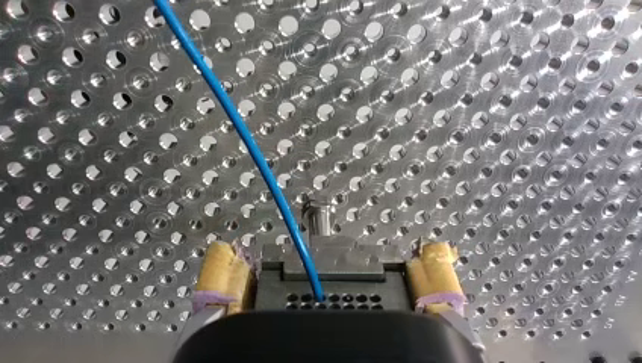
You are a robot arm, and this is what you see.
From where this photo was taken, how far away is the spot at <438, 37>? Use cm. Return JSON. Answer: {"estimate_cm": 22.3}
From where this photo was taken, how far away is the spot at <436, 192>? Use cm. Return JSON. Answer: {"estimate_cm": 26.5}
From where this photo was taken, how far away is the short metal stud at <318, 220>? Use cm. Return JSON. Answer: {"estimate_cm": 25.4}
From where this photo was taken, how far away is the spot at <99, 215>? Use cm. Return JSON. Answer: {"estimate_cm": 26.2}
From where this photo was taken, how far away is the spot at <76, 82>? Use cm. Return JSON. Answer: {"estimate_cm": 22.5}
